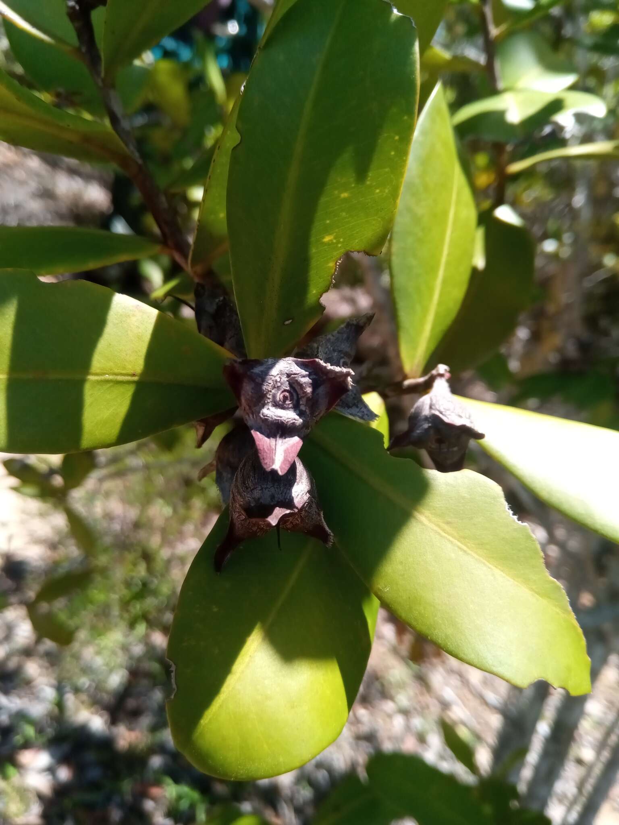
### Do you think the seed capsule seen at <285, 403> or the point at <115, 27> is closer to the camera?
The seed capsule seen at <285, 403>

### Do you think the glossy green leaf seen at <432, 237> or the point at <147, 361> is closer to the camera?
The point at <147, 361>

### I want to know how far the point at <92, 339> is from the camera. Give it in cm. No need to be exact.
15 centimetres

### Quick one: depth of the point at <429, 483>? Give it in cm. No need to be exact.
16 centimetres

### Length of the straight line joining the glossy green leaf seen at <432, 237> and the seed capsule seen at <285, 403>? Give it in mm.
85 millimetres

